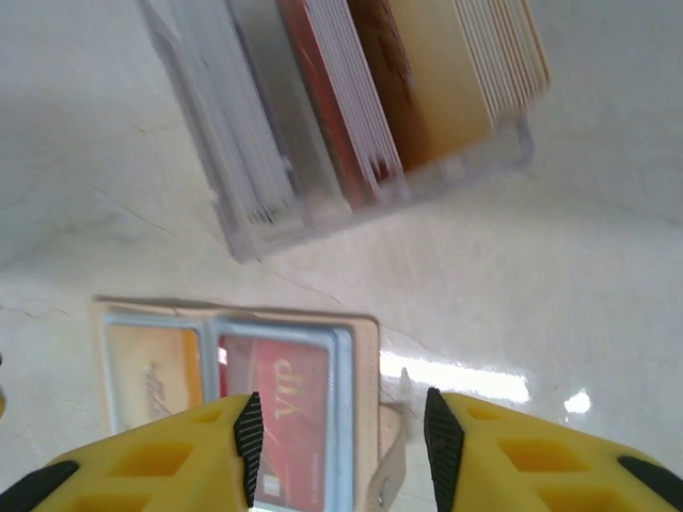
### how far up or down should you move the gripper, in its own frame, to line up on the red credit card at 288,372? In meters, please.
down 0.06 m

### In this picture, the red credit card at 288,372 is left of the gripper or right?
left

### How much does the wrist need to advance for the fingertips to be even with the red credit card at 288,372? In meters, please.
around 0.08 m

